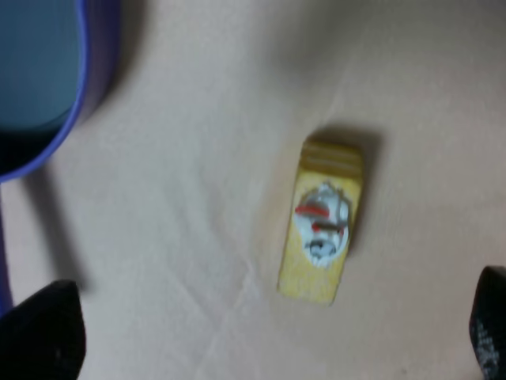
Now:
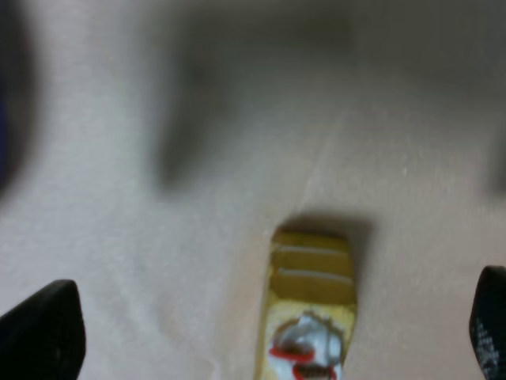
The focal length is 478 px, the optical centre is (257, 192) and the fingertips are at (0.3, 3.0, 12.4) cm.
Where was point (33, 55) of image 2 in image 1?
out of view
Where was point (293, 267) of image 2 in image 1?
[318, 158]
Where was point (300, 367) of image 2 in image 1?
[317, 224]
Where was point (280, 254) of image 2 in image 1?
[308, 150]
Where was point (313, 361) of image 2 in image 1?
[327, 219]
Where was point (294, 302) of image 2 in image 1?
[316, 173]
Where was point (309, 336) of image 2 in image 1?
[325, 199]
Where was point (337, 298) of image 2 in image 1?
[348, 174]
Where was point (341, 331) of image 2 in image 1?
[350, 202]
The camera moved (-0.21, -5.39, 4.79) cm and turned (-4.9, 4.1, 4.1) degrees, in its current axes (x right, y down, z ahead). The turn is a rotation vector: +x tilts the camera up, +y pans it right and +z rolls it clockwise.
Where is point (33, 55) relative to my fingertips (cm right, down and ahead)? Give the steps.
In image 1: out of view, so can't triangulate
Estimated depth ~ 12.9 cm
Right of the camera = (x - centre x) * depth / focal length = (33 - 257) * 12.9 / 478 = -6.0 cm
Down from the camera = (y - centre y) * depth / focal length = (55 - 192) * 12.9 / 478 = -3.7 cm
Offset = (right, down, depth) - fingertips = (-6.0, -3.7, 12.9) - (0.3, 3.0, 12.4) = (-6.3, -6.7, 0.5) cm
Between the fingers? no
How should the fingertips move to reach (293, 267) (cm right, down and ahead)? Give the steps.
In image 1: (318, 158)
Lens distortion: small
Without the rotation = (318, 158) rotated by (4.9, -4.1, -4.1) degrees = (280, 114)
Shift in y = 114 - 267 = -153 px
Pixels from centre = 114 - 192 = -78 px
Depth = (focal length * move down - pixels from centre * move ahead) / shift = (478 * (-5.39) - (-78) * 4.79) / (-153) = (-2576.42 - (-373.62)) / (-153) = -2202.8 / (-153) = 14.4 cm
Right of the camera = (x - centre x) * depth / focal length = (293 - 257) * 14.4 / 478 = 1.1 cm
Down from the camera = (y - centre y) * depth / focal length = (267 - 192) * 14.4 / 478 = 2.3 cm
Offset = (right, down, depth) - fingertips = (1.1, 2.3, 14.4) - (0.3, 3.0, 12.4) = (0.8, -0.7, 2.0) cm
Between the fingers? no
